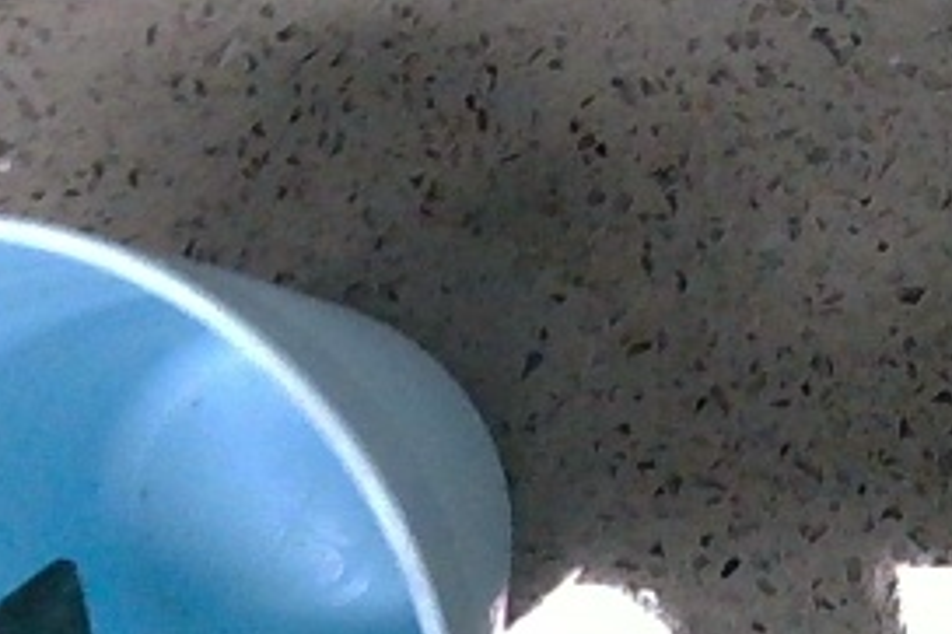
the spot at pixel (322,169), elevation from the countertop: 0.00 m
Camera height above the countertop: 0.17 m
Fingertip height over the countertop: 0.07 m
